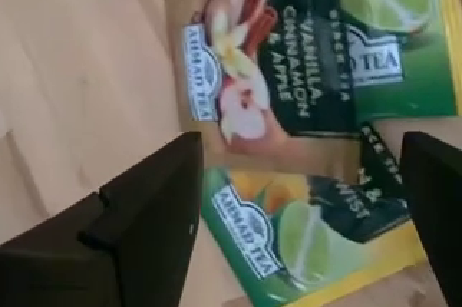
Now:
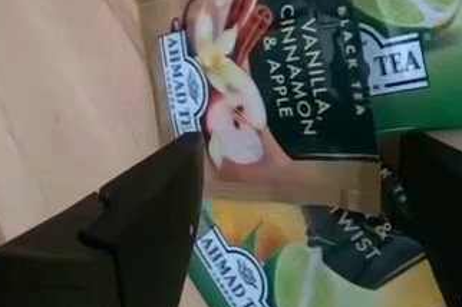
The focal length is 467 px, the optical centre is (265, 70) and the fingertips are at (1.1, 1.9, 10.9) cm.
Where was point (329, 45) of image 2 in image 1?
[322, 42]
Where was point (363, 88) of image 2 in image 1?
[349, 79]
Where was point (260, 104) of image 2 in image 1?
[265, 88]
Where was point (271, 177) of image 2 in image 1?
[273, 150]
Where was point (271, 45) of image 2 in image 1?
[275, 40]
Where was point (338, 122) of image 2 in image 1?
[328, 106]
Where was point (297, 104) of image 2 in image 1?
[295, 90]
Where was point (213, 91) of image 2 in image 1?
[225, 76]
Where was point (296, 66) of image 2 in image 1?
[295, 59]
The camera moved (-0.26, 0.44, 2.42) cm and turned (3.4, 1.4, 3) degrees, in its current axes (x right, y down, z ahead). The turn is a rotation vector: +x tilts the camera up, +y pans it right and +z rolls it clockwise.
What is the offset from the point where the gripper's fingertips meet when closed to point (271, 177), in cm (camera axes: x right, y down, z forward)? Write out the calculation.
Match in image 1: (273, 150)
Lens distortion: small
With the camera's turn undone = (273, 150) rotated by (-3.4, -1.4, -3) degrees = (267, 179)
Disparity in x = 267 − 271 = -4 px, too small to triangulate
Estimated depth ≈ 12.4 cm
Right of the camera = (x − centre x) × depth ÷ focal length = (271 − 265) × 12.4 ÷ 467 = 0.2 cm
Down from the camera = (y − centre y) × depth ÷ focal length = (177 − 70) × 12.4 ÷ 467 = 2.8 cm
From the fingertips = (right, down, depth) − fingertips = (0.2, 2.8, 12.4) − (1.1, 1.9, 10.9) = (-0.9, 0.9, 1.5) cm
Between the fingers? maybe
